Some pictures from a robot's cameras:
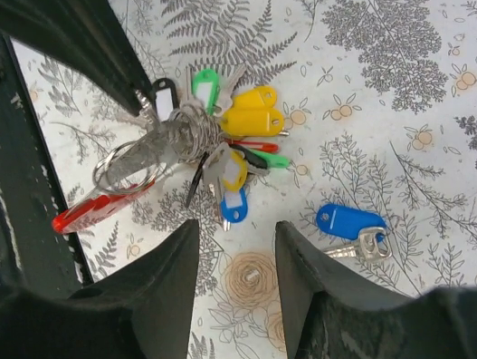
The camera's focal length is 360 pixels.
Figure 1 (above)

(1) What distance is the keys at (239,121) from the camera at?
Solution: It's 27.5 centimetres away.
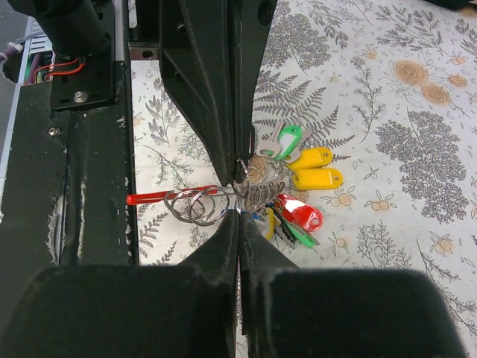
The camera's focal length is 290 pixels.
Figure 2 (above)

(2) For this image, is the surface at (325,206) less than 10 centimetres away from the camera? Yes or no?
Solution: no
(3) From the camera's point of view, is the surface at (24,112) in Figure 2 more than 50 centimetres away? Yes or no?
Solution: no
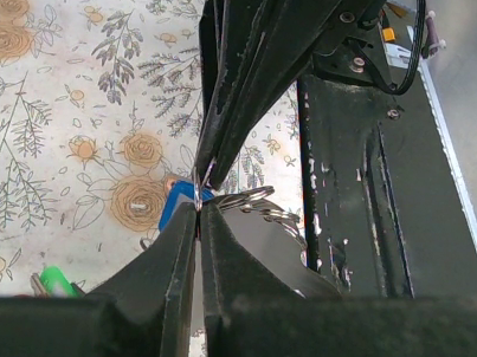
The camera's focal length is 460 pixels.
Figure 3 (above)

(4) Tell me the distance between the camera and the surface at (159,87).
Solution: Somewhere near 34.3 centimetres.
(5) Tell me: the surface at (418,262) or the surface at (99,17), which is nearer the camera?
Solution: The surface at (418,262), I think.
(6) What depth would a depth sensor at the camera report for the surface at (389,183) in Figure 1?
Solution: That's 25.4 centimetres.
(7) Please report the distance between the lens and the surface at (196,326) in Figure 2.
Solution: Looks like 3.8 centimetres.
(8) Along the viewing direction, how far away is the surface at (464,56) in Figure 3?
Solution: It's roughly 47.4 centimetres from the lens.
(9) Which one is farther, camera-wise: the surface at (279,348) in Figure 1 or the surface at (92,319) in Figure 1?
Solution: The surface at (279,348) in Figure 1 lies farther out.
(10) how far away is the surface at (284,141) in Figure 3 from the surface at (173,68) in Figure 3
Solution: About 10.5 centimetres apart.
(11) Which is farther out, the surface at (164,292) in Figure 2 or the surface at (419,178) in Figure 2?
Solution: That's the surface at (419,178) in Figure 2.
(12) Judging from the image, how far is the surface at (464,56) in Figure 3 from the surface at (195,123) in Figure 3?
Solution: I get 30.8 centimetres.
